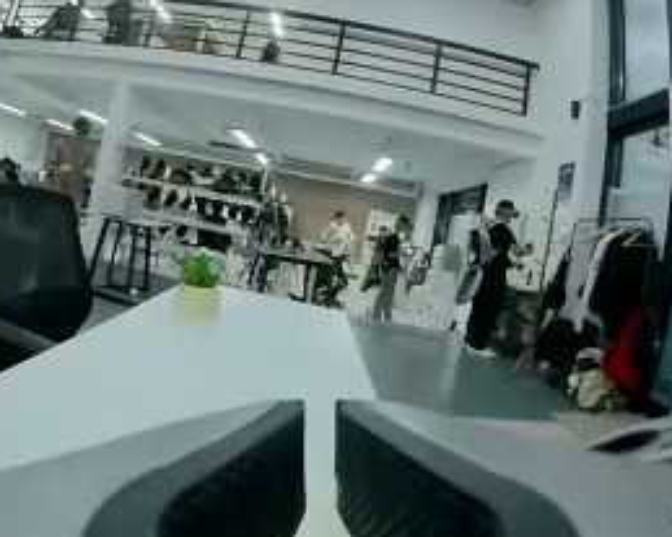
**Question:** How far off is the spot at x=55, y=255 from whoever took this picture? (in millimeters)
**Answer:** The spot at x=55, y=255 sits about 1029 millimeters away.

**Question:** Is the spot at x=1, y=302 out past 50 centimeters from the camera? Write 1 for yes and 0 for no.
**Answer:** 1

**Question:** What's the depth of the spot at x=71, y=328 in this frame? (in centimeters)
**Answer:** It's about 110.1 centimeters away.

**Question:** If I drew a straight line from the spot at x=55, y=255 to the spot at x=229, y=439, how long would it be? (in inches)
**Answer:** Looks like 49.3 inches.

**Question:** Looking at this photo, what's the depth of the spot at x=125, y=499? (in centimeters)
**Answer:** Estimated at 6.4 centimeters.

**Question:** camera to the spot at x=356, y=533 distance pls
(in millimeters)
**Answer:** Close to 99 millimeters.

